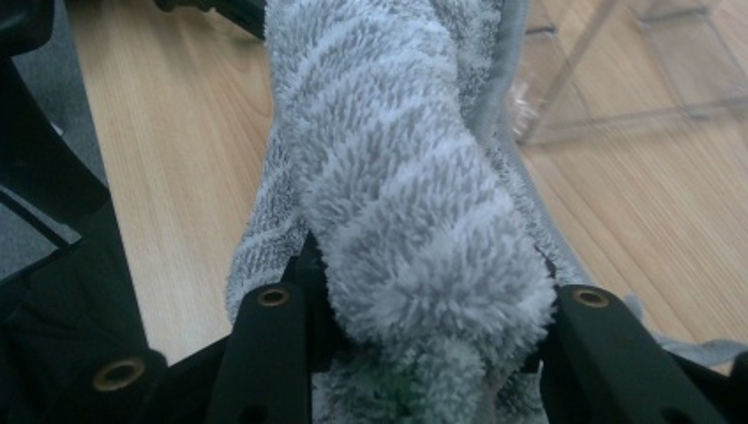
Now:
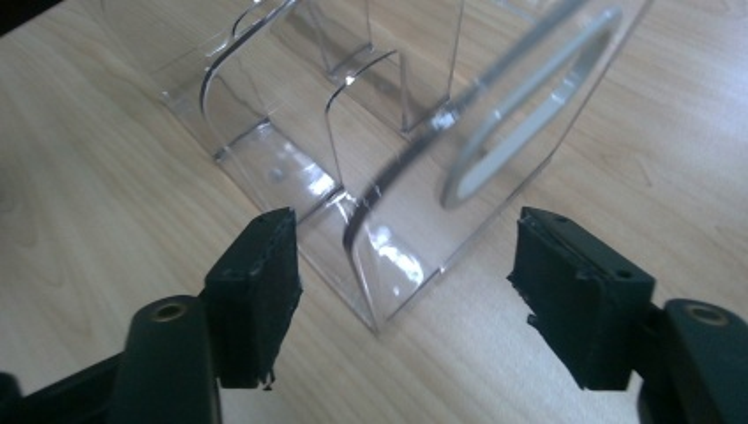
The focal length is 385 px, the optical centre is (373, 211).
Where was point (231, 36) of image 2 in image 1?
out of view
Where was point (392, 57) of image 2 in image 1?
out of view
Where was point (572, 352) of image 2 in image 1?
on the gripper
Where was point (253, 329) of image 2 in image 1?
on the gripper
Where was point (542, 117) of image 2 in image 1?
out of view
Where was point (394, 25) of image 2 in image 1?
out of view
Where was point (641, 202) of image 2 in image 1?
out of view
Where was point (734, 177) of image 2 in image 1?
out of view
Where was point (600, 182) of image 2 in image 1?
out of view
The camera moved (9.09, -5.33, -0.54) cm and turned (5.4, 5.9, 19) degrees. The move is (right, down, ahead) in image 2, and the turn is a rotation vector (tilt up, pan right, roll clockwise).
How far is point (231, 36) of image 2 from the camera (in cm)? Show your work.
Same point in image 1: out of view, so can't triangulate
Depth: about 31.2 cm
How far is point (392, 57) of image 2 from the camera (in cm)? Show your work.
Same point in image 1: out of view, so can't triangulate
Depth: about 28.6 cm
